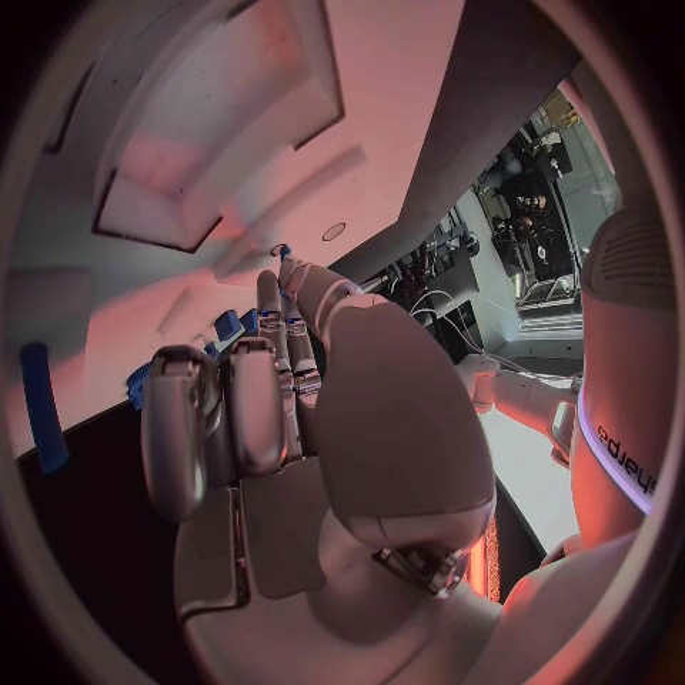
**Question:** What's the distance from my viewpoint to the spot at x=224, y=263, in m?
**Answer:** 0.104 metres

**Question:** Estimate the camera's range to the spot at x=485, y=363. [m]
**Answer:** 0.390 metres

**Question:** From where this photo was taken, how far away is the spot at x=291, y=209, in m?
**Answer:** 0.095 metres

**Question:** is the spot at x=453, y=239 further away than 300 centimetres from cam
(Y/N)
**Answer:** N

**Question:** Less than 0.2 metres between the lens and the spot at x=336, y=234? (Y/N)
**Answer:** Y

